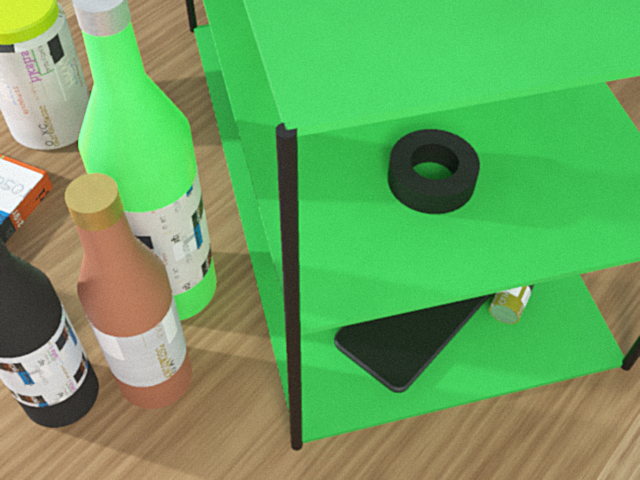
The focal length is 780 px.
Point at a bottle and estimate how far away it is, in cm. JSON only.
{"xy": [127, 298], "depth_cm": 49.8}
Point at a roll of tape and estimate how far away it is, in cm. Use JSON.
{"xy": [437, 153], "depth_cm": 53.2}
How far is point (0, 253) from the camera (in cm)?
46.4
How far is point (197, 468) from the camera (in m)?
0.589
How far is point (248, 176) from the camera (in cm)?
75.5
